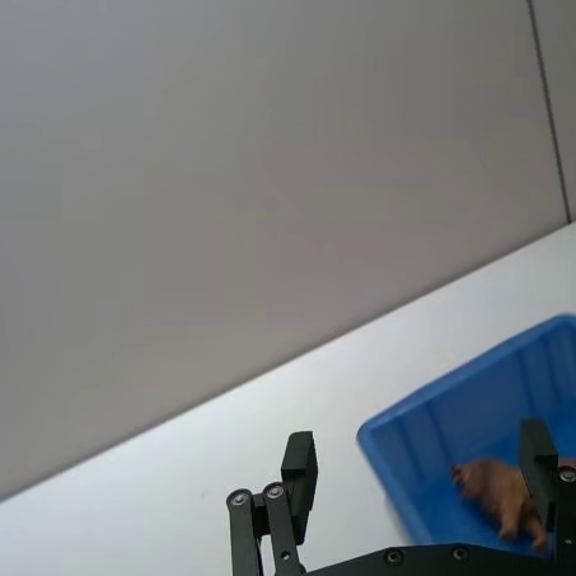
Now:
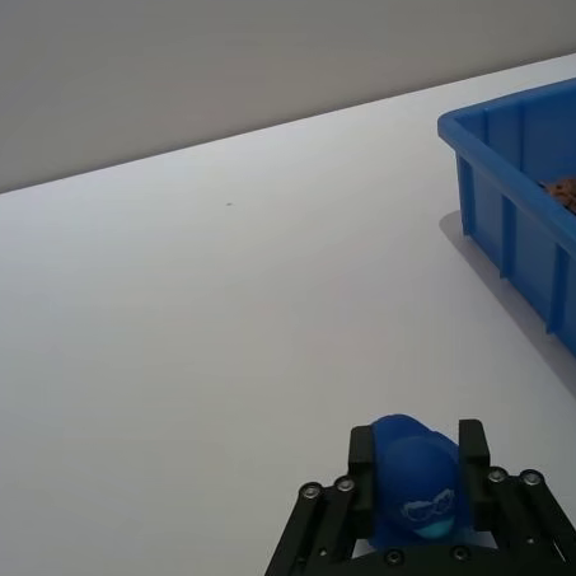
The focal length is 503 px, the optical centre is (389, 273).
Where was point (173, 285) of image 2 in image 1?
out of view
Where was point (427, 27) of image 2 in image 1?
[364, 272]
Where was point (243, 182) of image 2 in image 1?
[217, 466]
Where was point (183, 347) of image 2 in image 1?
out of view
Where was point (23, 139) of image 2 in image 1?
[23, 451]
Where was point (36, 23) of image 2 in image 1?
[31, 359]
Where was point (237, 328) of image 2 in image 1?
out of view
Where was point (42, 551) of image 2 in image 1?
out of view
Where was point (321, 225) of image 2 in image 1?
hidden
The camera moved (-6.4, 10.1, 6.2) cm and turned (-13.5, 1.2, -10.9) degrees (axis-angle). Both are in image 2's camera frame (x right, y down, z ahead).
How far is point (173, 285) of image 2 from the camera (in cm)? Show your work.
In image 1: out of view, so can't triangulate
Estimated depth ≈ 29.2 cm
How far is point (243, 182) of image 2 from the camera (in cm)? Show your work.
In image 1: (217, 466)
Lens distortion: small
Corrected for the turn = (217, 466) rotated by (13.5, -1.2, 10.9) degrees = (193, 306)
Shift in y = 306 - 182 = 124 px
Pixels from centre = 306 - 273 = 33 px
Depth = (focal length · move down - pixels from centre · move ahead) / shift = (503 · 10.1 - 33 · 6.2) / 124 = (5080.3 - 204.6) / 124 = 4875.7 / 124 = 39.3 cm
